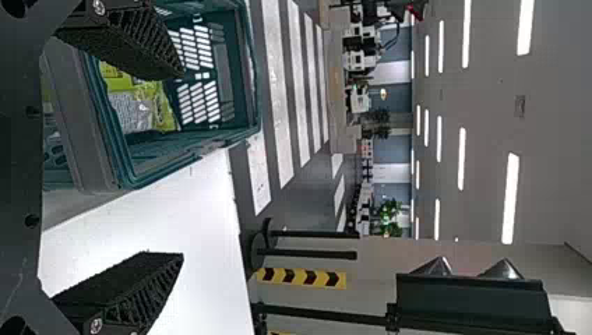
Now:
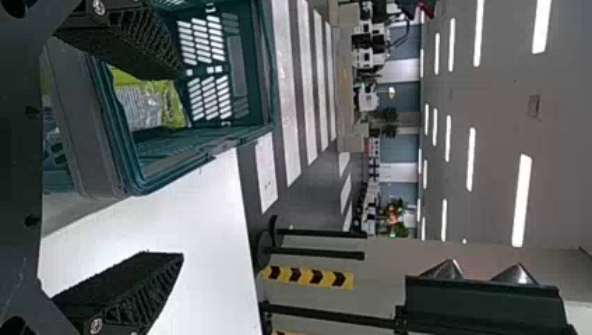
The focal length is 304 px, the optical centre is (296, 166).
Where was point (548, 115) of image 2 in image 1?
[533, 114]
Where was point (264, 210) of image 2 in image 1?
[258, 212]
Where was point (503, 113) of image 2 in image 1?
[491, 113]
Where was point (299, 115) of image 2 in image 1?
[291, 117]
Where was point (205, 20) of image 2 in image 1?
[193, 29]
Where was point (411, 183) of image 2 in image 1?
[404, 184]
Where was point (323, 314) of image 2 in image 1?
[316, 313]
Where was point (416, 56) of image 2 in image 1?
[407, 58]
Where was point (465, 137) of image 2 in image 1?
[456, 137]
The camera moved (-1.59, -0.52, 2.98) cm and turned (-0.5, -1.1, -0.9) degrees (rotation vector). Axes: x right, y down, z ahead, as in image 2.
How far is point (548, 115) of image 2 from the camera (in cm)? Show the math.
Same point in image 1: (533, 114)
Lens distortion: small
With the camera's turn undone = (533, 114) rotated by (0.5, 1.1, 0.9) degrees = (544, 114)
Shift in x = 544 - 548 = -4 px, too small to triangulate
Estimated depth: about 314.0 cm
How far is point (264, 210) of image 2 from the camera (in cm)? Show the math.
Same point in image 1: (258, 212)
Lens distortion: small
With the camera's turn undone = (258, 212) rotated by (0.5, 1.1, 0.9) degrees = (263, 209)
Shift in x = 263 - 264 = -1 px, too small to triangulate
Estimated depth: about 278.4 cm
